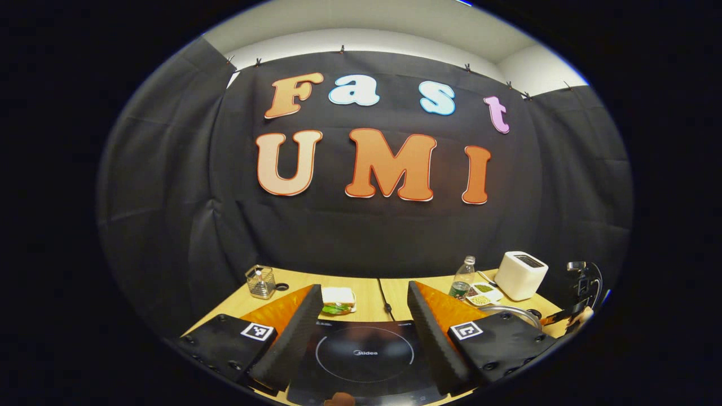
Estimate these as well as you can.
- How much farther off is point [421, 270] than point [370, 316]?
(a) 57.3 cm
(b) 31.7 cm
(c) 103.8 cm
(d) 17.5 cm
- b
